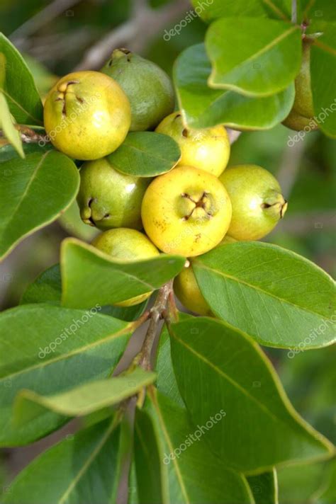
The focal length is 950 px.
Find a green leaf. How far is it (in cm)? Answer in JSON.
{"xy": [81, 396], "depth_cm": 27.7}
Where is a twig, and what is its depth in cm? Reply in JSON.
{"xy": [154, 323], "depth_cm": 35.0}
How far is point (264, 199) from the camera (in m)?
0.36
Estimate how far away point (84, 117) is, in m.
0.34
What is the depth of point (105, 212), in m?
0.36
